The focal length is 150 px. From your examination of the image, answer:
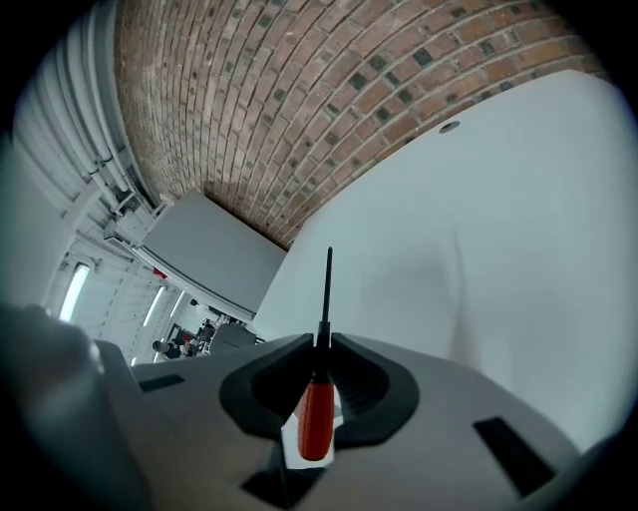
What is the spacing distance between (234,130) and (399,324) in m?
0.840

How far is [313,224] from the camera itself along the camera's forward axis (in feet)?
2.187

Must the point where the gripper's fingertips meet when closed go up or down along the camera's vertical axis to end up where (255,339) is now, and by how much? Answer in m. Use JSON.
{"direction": "down", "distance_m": 0.805}

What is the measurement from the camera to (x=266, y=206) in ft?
2.793

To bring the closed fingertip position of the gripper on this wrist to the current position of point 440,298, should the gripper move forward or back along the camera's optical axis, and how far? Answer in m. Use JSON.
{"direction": "forward", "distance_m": 0.021}

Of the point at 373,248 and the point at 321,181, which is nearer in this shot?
the point at 373,248

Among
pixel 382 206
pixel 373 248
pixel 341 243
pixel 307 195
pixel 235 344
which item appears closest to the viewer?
pixel 373 248

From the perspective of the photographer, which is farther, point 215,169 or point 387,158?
point 215,169

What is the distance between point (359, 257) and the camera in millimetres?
277

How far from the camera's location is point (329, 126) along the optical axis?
1.305 feet

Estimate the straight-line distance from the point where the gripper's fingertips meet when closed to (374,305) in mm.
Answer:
117

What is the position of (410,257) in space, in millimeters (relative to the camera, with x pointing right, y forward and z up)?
(119, 186, 3)

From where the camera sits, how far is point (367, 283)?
22.6 cm

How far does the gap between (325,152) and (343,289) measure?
499 mm

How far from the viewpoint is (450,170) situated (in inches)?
7.41

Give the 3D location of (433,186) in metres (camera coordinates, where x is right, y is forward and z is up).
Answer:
(0.191, 0.208, 0.127)

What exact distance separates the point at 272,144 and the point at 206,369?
2.309ft

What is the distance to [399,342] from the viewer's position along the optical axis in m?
0.138

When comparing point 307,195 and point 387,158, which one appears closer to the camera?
point 387,158

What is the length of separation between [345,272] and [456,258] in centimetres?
18.7

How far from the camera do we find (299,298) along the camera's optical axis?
38.0 centimetres

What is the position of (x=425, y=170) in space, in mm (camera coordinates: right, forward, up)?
(210, 243, 182)

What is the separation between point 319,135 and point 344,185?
0.215m

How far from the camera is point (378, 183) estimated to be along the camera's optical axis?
37.7cm

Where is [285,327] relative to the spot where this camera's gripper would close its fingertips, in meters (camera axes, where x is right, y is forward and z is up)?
(-0.082, 0.245, -0.115)

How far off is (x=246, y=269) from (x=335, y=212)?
0.704m

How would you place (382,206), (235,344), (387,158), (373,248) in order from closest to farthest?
(373,248) < (382,206) < (387,158) < (235,344)
